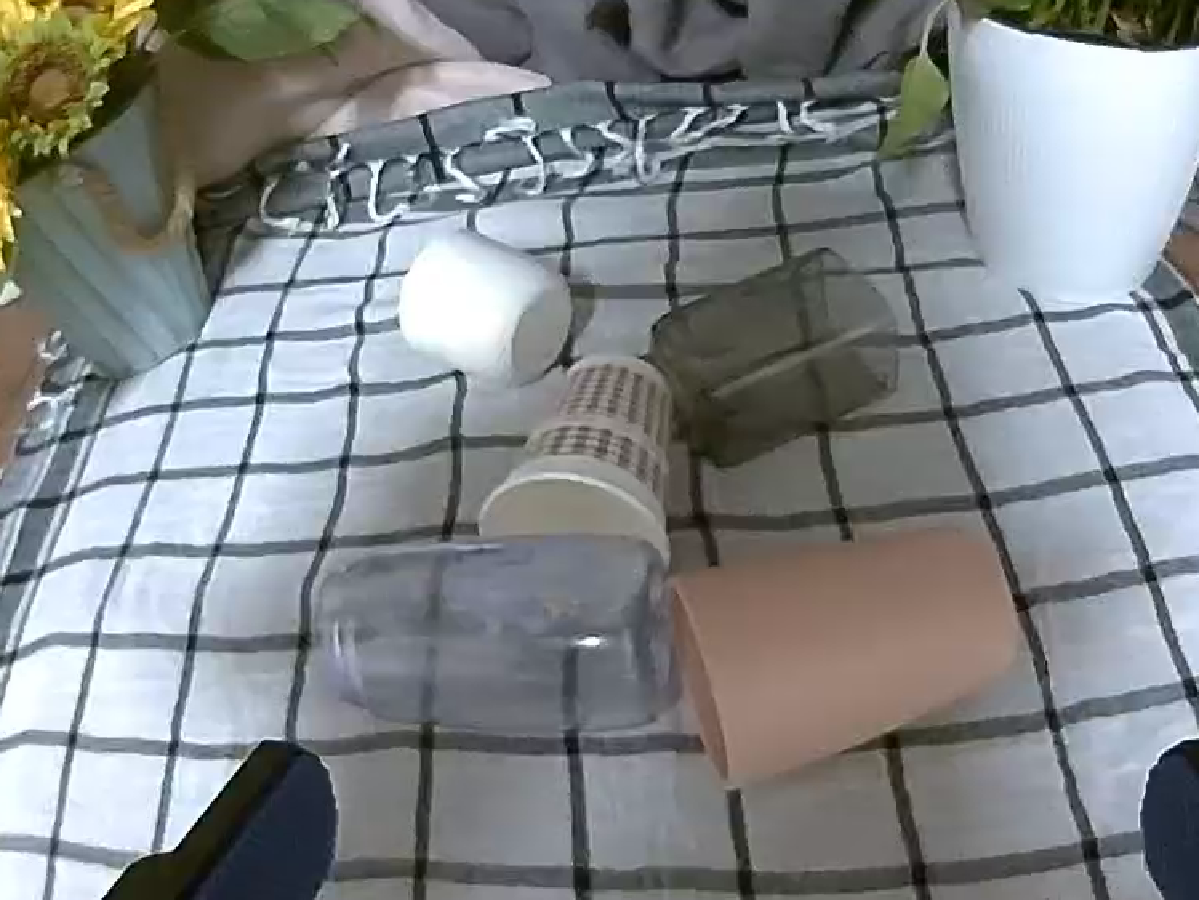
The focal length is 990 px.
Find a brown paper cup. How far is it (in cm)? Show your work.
Location: (806, 654)
Opposite edges: (823, 546), (875, 736)
Span in the image = sqrt((875 - 823)**2 + (736 - 546)**2) = 197 px
Physical span ~ 6.4 cm
Distance = focal length * physical span / span in the image = 990 * 6.4 / 197 = 32.2 cm
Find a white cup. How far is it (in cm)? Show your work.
Location: (485, 308)
Opposite edges: (407, 270), (560, 347)
Span in the image = sqrt((560 - 407)**2 + (347 - 270)**2) = 171 px
Physical span ~ 8.4 cm
Distance = focal length * physical span / span in the image = 990 * 8.4 / 171 = 48.6 cm
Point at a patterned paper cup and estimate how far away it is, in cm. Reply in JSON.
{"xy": [593, 473], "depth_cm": 35.0}
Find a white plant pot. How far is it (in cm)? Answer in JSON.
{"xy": [1082, 141], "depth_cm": 41.1}
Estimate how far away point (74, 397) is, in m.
0.52
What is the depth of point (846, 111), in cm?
59.3
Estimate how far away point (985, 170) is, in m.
0.46
